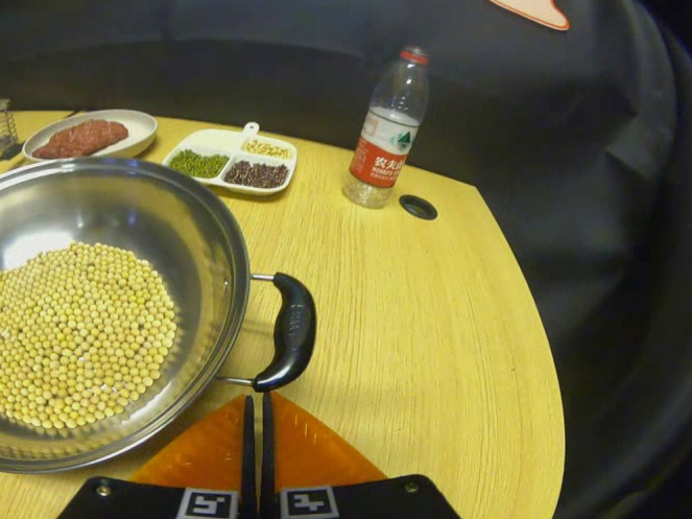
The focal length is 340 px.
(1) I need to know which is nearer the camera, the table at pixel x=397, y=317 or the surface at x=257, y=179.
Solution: The table at pixel x=397, y=317 is the nearer one.
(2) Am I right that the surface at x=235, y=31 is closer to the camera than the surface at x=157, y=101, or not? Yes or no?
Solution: yes
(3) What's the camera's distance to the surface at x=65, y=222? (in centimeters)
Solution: That's 20.3 cm.
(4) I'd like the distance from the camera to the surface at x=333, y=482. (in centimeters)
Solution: The surface at x=333, y=482 sits about 7.8 cm away.
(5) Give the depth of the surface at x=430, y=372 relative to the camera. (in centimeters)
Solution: About 25.2 cm from the camera.
